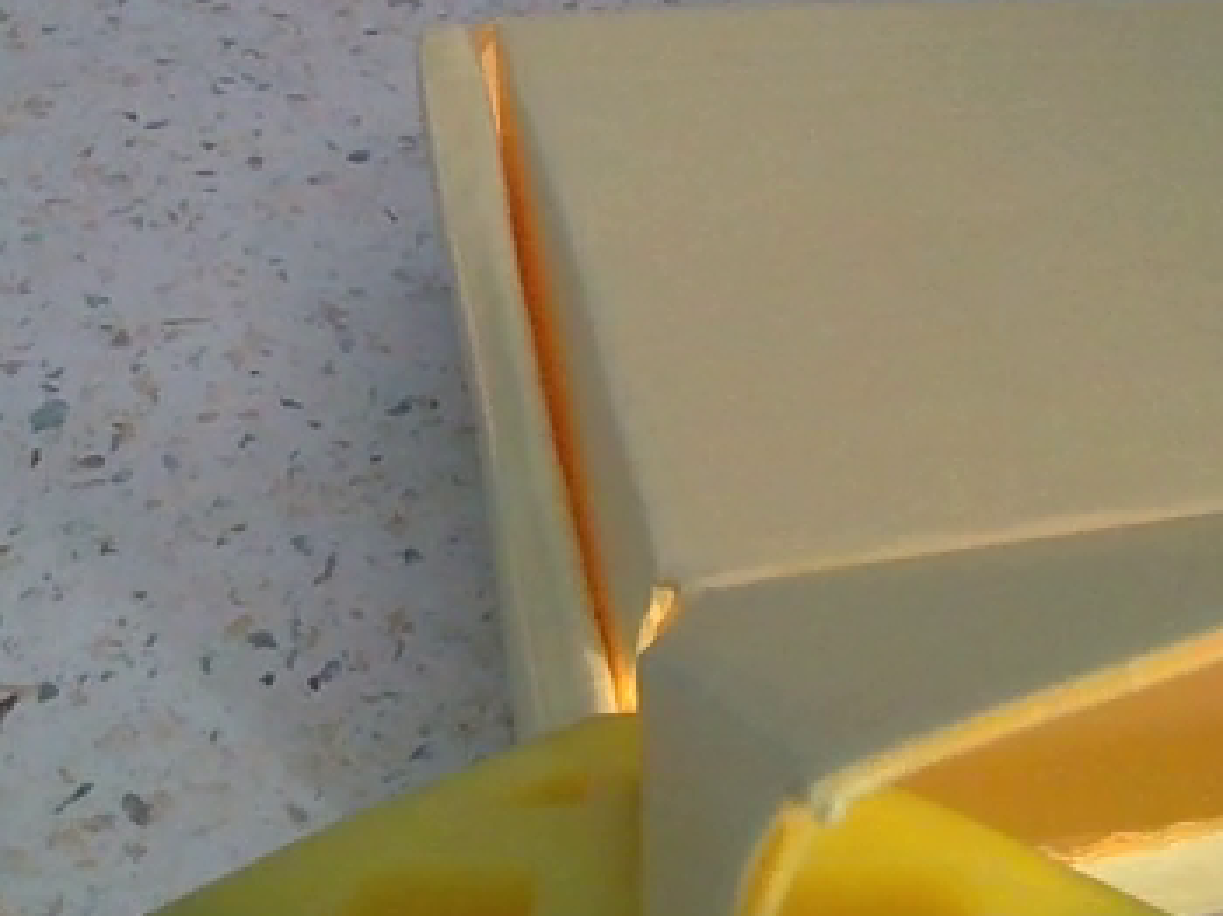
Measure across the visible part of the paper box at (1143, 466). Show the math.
True size ≈ 10.3 cm
Endpoints: (1073, 1), (1210, 906)
Size in pixels = √((1210 - 1073)² + (906 - 1)²) = 915 px
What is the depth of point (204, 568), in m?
0.153
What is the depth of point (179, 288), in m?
0.184
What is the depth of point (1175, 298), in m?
0.119
